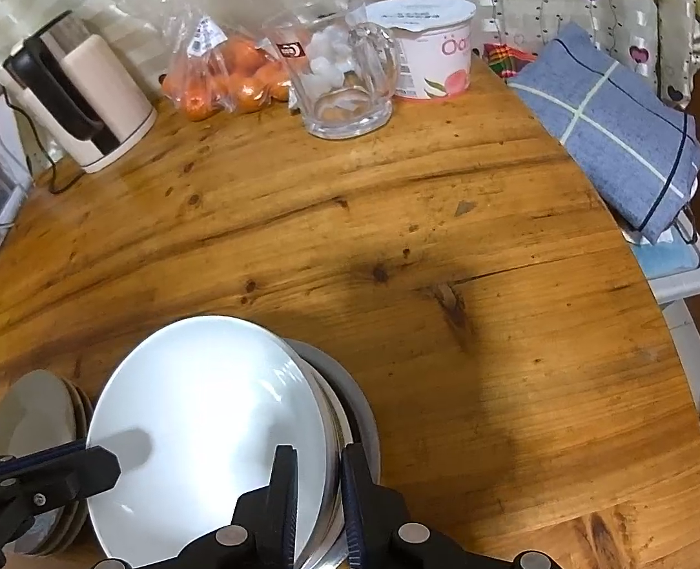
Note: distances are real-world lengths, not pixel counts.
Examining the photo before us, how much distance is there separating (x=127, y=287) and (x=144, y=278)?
20mm

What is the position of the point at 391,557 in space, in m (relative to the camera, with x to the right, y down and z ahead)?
(0.010, 0.055, 0.067)

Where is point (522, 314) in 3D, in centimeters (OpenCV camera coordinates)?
(9.8, 1.4, 21.1)

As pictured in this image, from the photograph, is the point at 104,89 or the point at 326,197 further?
the point at 104,89

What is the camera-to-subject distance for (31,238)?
1.466 feet

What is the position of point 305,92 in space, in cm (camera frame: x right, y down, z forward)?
(-3.4, -16.5, 30.8)

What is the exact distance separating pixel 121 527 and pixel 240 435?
68mm

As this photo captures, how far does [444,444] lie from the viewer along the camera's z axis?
7.15 inches

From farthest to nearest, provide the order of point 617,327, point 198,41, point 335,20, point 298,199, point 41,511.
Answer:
1. point 198,41
2. point 298,199
3. point 335,20
4. point 617,327
5. point 41,511

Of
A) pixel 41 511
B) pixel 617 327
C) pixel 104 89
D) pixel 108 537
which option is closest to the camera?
pixel 41 511

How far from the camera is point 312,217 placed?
0.29 m

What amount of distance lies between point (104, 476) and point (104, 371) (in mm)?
171

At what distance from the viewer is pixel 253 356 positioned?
0.15 meters

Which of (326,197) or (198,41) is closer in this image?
(326,197)

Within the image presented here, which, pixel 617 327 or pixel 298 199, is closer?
pixel 617 327

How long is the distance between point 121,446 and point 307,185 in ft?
0.78

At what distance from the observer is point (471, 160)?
0.29m

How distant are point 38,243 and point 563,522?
632mm

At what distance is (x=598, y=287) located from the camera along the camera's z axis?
0.21 metres

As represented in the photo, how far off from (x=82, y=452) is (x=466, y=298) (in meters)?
0.21

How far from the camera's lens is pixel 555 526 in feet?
0.47

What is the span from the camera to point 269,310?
0.831 ft

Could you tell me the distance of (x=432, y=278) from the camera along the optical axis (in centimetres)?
23.8
